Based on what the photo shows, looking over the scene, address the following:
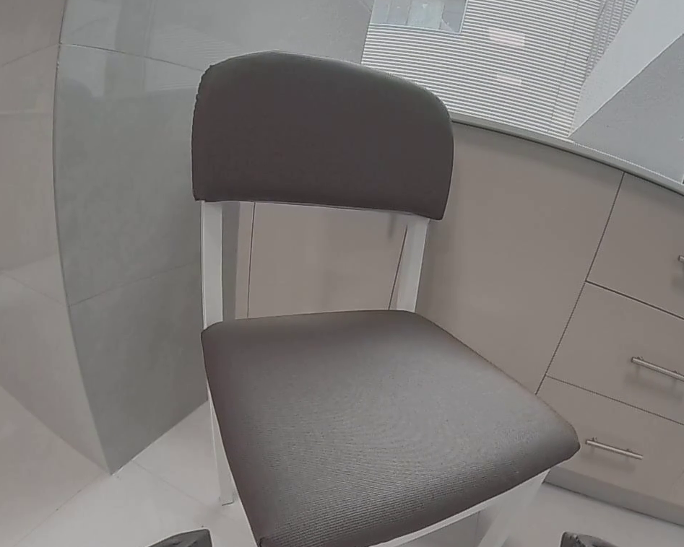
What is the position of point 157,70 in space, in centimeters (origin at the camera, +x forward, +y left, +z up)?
(59.4, 31.6, 35.8)

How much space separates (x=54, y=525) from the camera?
521mm

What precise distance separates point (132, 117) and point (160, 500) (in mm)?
722

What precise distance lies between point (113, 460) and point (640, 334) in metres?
1.147

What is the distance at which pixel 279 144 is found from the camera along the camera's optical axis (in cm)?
47.6

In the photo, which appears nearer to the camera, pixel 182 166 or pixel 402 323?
pixel 402 323

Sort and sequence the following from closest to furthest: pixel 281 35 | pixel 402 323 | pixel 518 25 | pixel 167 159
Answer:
pixel 402 323
pixel 167 159
pixel 281 35
pixel 518 25

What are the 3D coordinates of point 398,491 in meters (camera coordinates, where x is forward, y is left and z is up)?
(0.255, -0.042, -0.167)

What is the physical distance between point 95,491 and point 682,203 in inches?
51.31

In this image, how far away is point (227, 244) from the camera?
36.46 inches

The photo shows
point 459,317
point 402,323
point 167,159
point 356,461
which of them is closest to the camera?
point 356,461

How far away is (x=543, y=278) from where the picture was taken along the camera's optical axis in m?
0.686

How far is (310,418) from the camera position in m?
0.326

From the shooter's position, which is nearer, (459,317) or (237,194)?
(237,194)

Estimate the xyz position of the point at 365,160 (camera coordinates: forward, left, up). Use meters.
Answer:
(0.532, -0.032, 0.161)

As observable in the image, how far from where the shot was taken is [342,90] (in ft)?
1.620

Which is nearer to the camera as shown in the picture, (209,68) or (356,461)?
(356,461)

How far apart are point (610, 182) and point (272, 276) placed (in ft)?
2.513

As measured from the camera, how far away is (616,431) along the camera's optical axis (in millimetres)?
667

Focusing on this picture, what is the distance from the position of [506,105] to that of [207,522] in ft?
4.663

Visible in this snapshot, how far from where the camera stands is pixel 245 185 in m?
0.471

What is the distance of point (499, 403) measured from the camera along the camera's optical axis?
0.387 m

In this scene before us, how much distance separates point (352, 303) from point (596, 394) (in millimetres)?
593
